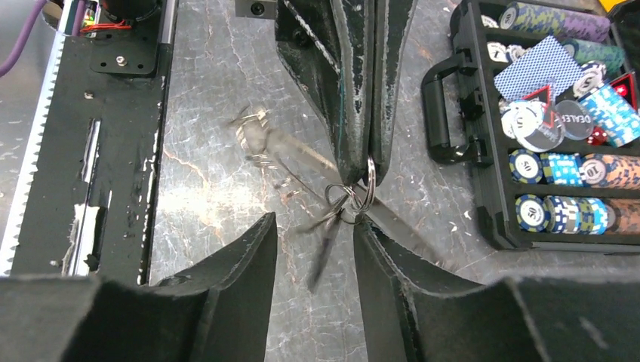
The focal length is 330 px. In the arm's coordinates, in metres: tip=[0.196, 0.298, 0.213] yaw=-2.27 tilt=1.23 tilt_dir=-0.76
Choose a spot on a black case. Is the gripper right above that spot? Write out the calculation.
Black case: pixel (487, 148)
Where the gripper would land: (287, 261)
Gap right in the picture ~ 0.212 m
Gap up in the picture ~ 0.117 m
Picture right, in the arm's axes = (cos(yaw), sin(yaw)) = (cos(-2.27), sin(-2.27)) = (-0.644, -0.765)
Picture up, in the arm's axes = (-sin(yaw), cos(yaw)) = (0.765, -0.644)
Move = gap right * picture right + gap up * picture up = 0.212 * (-0.644, -0.765) + 0.117 * (0.765, -0.644) = (-0.047, -0.238) m
New position = tip + move = (0.196, 0.298) + (-0.047, -0.238) = (0.149, 0.060) m
Distance to move = sqrt((-0.047)**2 + (-0.238)**2) = 0.243 m
Lined up (within 0.02 m)? 0.243 >= 0.02, so no
